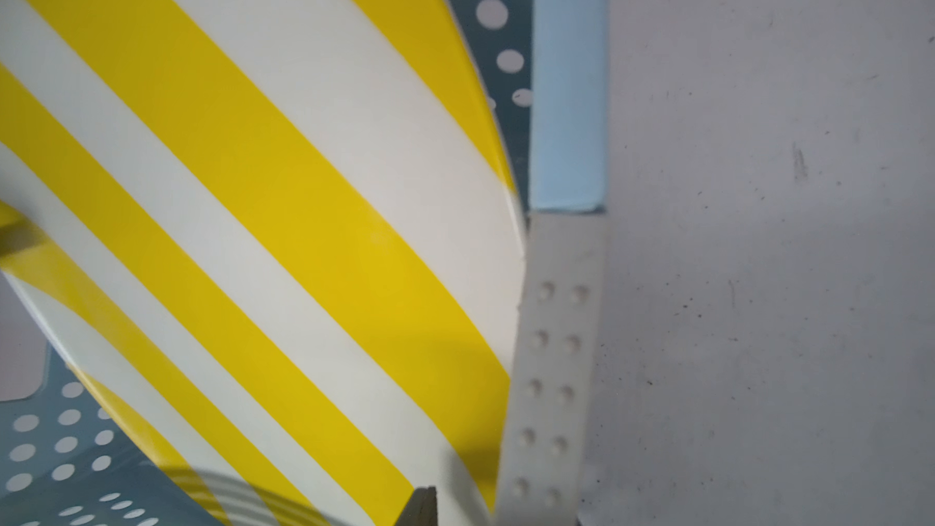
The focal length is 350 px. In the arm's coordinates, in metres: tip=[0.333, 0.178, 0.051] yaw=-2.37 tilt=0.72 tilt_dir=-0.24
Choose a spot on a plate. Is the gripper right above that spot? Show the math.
Plate: at (262, 243)
Spot straight below the gripper: (450, 491)
Gap right in the picture ≈ -0.050 m
Gap up in the picture ≈ 0.064 m
Picture right, in the arm's axes = (cos(yaw), sin(yaw)) = (cos(-2.37), sin(-2.37)) = (-0.717, -0.697)
Picture up, in the arm's axes = (-sin(yaw), cos(yaw)) = (0.697, -0.717)
Move = gap right * picture right + gap up * picture up = -0.050 * (-0.717, -0.697) + 0.064 * (0.697, -0.717) = (0.080, -0.011) m
New position = tip + move = (0.333, 0.178) + (0.080, -0.011) = (0.413, 0.167) m
Distance to move = sqrt(0.080^2 + (-0.011)^2) = 0.081 m
Lined up (within 0.02 m)? 0.081 >= 0.02, so no
